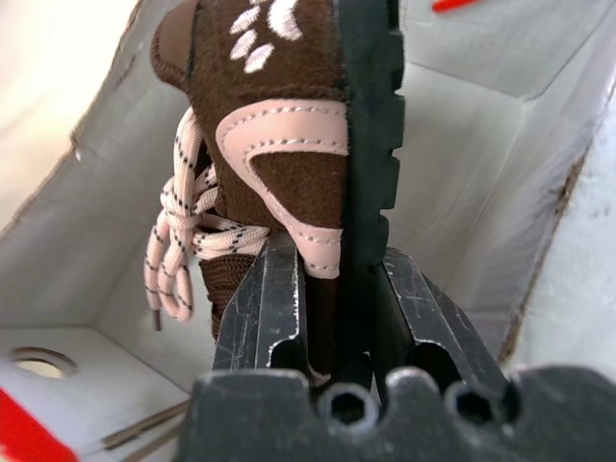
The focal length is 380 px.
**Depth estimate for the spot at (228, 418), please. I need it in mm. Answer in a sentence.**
In camera coordinates, the spot at (228, 418) has a depth of 46 mm.

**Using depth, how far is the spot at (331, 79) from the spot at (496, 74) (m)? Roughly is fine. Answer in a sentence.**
From the spot at (331, 79) to the spot at (496, 74) it is 0.15 m.

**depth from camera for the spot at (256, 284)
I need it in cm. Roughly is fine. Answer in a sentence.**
The camera sees the spot at (256, 284) at a depth of 7 cm.

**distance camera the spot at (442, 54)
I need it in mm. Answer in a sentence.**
The camera sees the spot at (442, 54) at a depth of 183 mm.

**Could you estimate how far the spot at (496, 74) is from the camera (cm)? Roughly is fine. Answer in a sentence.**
In camera coordinates, the spot at (496, 74) has a depth of 18 cm.

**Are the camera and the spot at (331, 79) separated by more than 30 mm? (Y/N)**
Y

